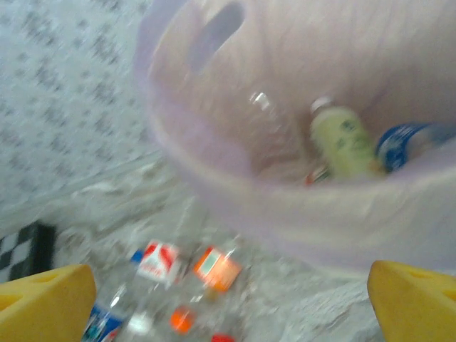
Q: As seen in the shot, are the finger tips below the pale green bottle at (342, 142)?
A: Yes.
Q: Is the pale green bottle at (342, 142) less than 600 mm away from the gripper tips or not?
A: yes
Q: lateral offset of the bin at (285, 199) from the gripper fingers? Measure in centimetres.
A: Laterally, the bin at (285, 199) lies away from the gripper tips by 2.3 cm right.
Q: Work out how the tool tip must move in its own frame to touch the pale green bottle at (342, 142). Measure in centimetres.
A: In the end effector's own frame, reaching the pale green bottle at (342, 142) takes a move of 12.8 cm right, 3.3 cm down and 22.8 cm forward.
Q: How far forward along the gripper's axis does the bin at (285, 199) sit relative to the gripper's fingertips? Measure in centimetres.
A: The gripper's remaining advance to be level with the bin at (285, 199) is 3.4 cm.
